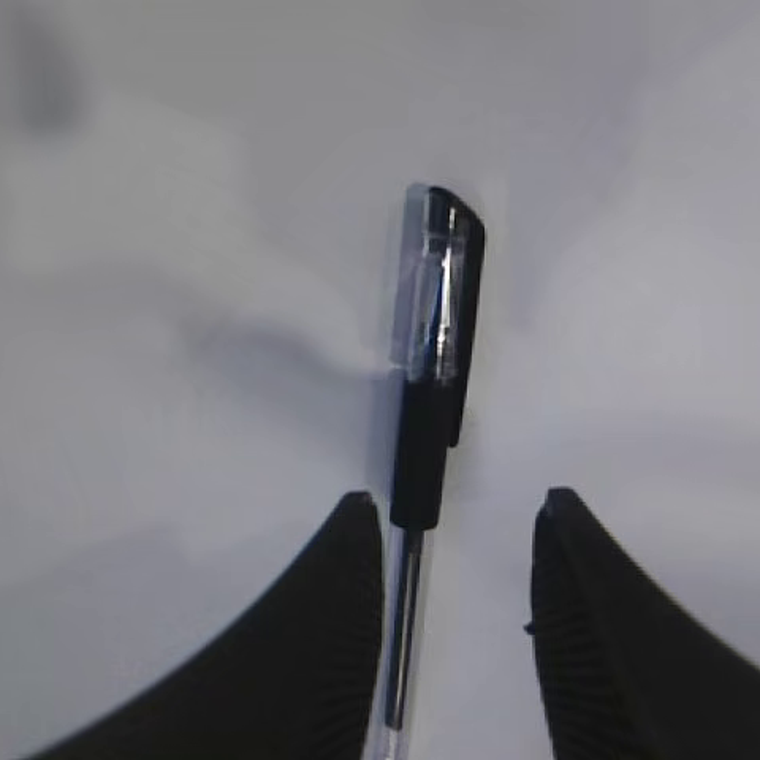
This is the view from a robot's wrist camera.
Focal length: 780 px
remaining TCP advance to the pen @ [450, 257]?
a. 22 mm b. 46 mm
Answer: b
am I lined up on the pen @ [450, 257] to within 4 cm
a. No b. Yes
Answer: b
